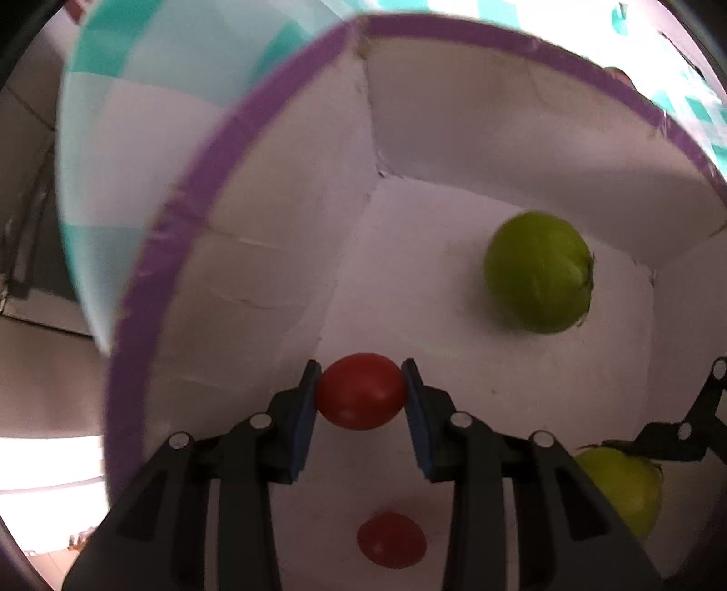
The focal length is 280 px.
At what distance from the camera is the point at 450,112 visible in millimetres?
141

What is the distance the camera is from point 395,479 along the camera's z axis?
5.96 inches

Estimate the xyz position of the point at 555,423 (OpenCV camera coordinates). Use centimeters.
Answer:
(13.4, 8.4, 14.7)

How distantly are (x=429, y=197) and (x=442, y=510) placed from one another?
0.23 meters

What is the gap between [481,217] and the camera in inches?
7.59

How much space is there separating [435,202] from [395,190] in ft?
0.11

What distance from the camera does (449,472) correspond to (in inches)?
2.50

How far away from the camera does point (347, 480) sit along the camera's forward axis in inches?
6.11

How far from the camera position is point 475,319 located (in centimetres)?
17.5

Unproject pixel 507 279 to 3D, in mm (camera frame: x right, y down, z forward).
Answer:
(78, -13, 135)

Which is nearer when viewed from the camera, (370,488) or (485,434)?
(485,434)

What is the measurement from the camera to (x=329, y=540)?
0.470 feet

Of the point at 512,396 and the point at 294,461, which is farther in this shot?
the point at 512,396

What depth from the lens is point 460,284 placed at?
0.601 ft

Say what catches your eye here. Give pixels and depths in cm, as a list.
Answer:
- green tomato (539, 273): 12.1 cm
- small red tomato (361, 391): 9.3 cm

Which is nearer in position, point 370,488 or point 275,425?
point 275,425

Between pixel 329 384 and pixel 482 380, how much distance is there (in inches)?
4.45

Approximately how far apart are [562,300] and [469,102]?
0.13 metres
